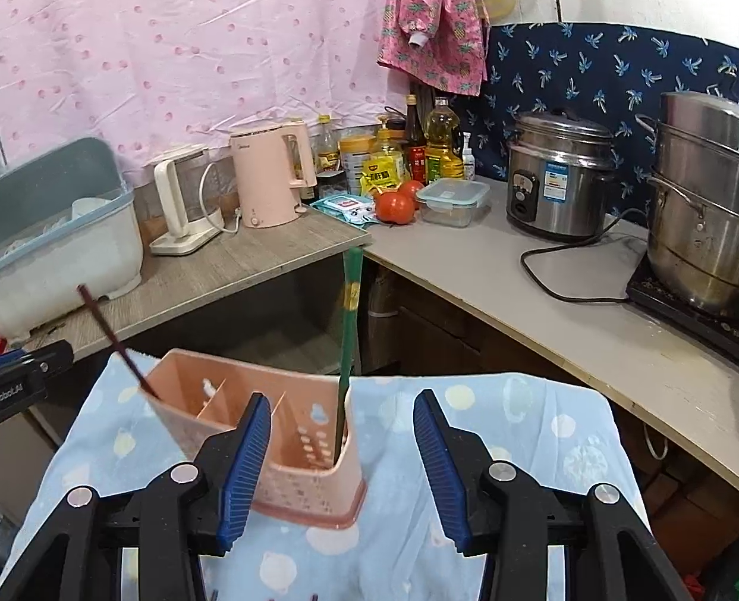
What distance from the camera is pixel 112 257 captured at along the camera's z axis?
1.780ft

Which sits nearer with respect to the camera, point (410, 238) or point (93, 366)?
point (93, 366)

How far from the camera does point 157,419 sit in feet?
1.317

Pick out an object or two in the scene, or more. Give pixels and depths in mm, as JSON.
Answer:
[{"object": "blue dotted cloth", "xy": [518, 447], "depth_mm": 343}, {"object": "pink slotted utensil holder", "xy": [304, 476], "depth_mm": 249}, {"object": "green chopstick", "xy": [349, 340], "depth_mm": 243}, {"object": "rice cooker", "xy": [560, 179], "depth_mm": 638}, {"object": "dark red chopstick", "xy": [112, 338], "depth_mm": 246}]

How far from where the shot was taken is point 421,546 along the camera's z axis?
27.4 cm

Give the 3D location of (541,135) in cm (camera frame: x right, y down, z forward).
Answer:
(35.2, -33.2, 63.4)

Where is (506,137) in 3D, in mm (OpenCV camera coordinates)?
(438, -513, 1026)

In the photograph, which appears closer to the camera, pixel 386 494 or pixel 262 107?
pixel 386 494

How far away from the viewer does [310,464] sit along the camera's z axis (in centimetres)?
34.1

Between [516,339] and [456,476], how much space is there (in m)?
0.458

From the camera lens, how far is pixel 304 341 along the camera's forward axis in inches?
39.74

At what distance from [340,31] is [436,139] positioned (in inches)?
17.79

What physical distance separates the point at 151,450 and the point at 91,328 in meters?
0.293

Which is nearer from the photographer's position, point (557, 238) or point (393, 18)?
point (557, 238)

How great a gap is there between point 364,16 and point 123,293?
1.027 metres

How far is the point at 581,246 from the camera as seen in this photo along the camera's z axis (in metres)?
0.709

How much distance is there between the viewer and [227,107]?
2.592 feet

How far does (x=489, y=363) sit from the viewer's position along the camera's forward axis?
0.697 metres
